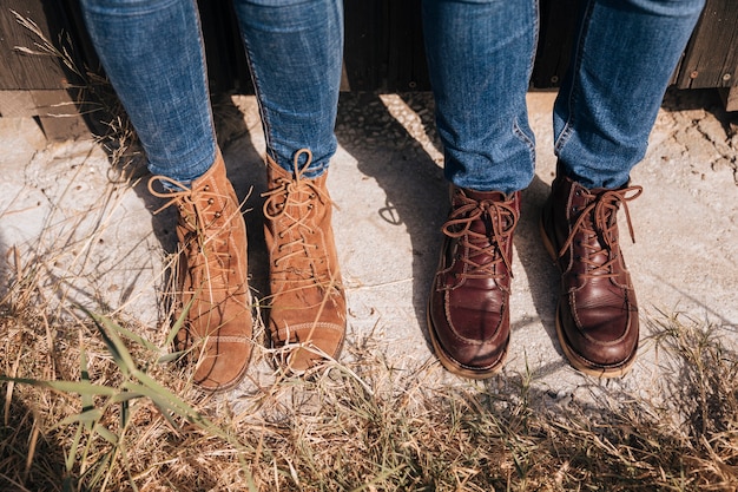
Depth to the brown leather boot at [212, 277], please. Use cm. 132.9 cm
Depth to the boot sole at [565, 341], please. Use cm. 131.4 cm
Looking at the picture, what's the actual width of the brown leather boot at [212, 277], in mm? 87 mm
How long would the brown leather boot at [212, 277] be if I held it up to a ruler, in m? 0.306 m
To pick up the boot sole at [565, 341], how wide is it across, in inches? 3.9 in
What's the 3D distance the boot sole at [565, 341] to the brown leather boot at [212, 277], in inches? 18.4 in
